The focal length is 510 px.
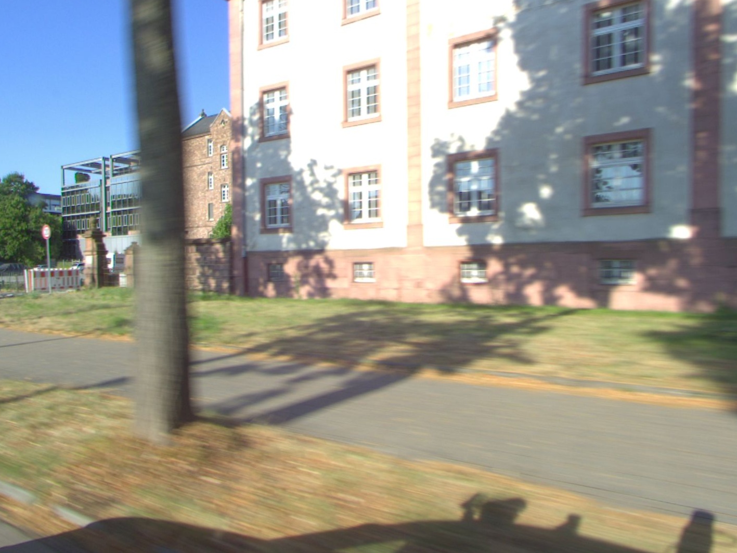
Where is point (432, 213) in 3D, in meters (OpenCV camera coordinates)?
(1.95, -1.86, 15.78)

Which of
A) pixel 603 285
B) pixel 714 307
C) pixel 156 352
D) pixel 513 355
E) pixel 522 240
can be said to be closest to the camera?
pixel 156 352

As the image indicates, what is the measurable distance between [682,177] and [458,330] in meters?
7.70

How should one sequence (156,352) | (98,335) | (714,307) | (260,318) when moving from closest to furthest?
(156,352) < (98,335) < (260,318) < (714,307)

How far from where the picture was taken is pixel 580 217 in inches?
539

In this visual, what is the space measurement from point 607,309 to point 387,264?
649cm

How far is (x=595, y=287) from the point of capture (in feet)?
44.4

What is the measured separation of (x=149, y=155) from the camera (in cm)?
364

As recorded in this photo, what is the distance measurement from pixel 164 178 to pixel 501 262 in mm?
12289

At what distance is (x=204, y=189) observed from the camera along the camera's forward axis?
64.8m

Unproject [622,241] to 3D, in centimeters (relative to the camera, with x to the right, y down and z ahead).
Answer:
(646, -86, 1323)

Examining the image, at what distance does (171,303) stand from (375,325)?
6100 millimetres

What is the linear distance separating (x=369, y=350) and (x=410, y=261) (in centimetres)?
905

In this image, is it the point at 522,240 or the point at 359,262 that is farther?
the point at 359,262

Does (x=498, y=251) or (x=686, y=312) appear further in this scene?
(x=498, y=251)

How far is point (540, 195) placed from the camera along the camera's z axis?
14.2 meters

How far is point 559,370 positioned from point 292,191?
46.1 ft

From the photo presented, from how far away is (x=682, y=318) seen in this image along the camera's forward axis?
1041 centimetres

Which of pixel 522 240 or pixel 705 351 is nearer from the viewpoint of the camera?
pixel 705 351

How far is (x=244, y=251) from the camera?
64.3ft

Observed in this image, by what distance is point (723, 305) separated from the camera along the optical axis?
480 inches

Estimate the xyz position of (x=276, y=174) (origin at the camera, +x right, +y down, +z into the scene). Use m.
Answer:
(-3.39, -3.62, 18.79)

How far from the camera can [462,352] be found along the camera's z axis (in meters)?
7.17
